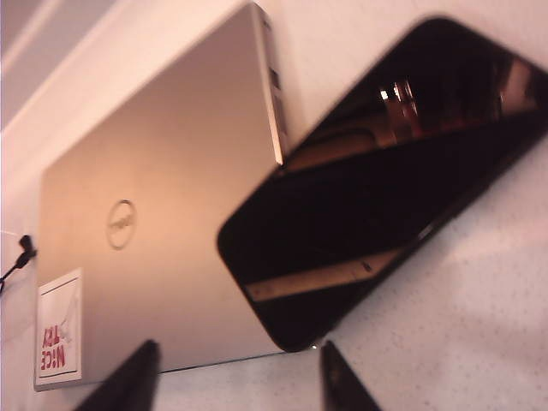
Which side would I find the phone @ column 385, row 171 on relative to my fingers, left or right?
Answer: Right.
